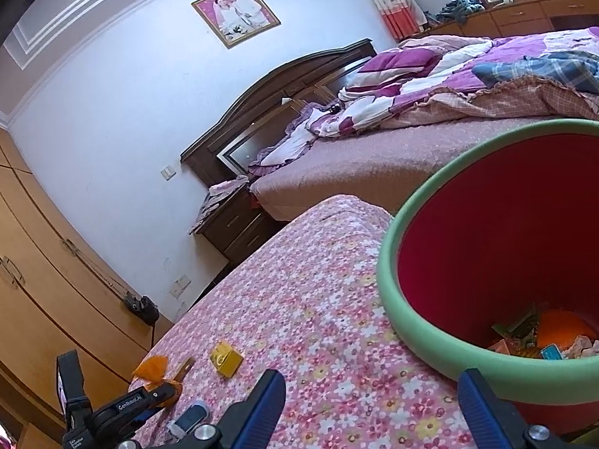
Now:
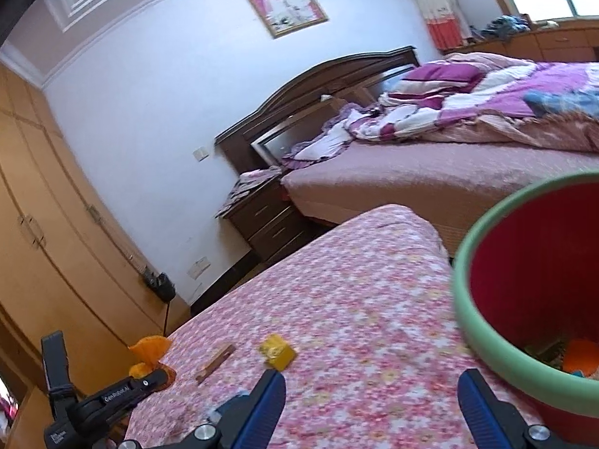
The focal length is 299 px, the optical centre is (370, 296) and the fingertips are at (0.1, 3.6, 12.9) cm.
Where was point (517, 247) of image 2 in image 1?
[463, 217]
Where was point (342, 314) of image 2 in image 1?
[283, 313]
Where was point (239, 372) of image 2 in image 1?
[197, 383]
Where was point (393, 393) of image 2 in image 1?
[322, 391]
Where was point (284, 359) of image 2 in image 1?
[230, 365]
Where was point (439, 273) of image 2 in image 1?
[374, 257]
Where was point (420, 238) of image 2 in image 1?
[362, 224]
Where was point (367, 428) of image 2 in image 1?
[299, 430]
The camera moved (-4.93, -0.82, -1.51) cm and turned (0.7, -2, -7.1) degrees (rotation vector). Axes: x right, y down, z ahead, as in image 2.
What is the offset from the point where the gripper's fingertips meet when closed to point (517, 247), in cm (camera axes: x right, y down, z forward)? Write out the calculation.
Same point in image 1: (463, 217)
Lens distortion: too large to triangulate
Depth by eye ≈ 28.5 cm
Right of the camera ≈ 15.6 cm
Down from the camera ≈ -5.2 cm
Offset = (right, down, depth) − fingertips = (15.6, -5.2, 28.5) − (0.1, 3.6, 12.9) = (15.5, -8.8, 15.6) cm
Would the fingertips close on that exact spot? no
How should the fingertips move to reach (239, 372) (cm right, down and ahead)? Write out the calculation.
Same point in image 1: (197, 383)
Lens distortion: too large to triangulate
Depth by eye ≈ 31.7 cm
Right of the camera ≈ -15.4 cm
Down from the camera ≈ 8.9 cm
Offset = (right, down, depth) − fingertips = (-15.4, 8.9, 31.7) − (0.1, 3.6, 12.9) = (-15.5, 5.3, 18.8) cm
Would the fingertips close on that exact spot? no
